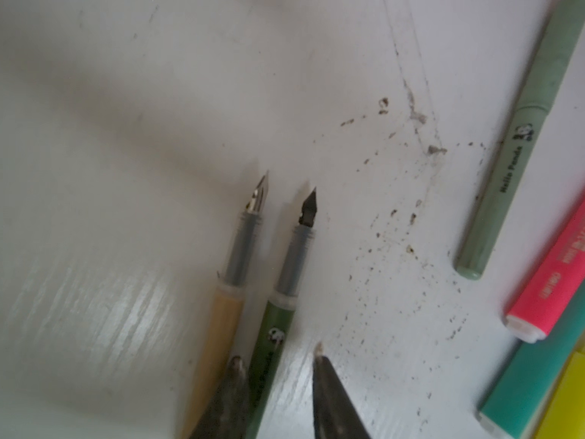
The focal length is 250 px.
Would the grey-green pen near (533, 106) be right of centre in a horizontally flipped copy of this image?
no

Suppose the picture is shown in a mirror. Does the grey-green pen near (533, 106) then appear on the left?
yes

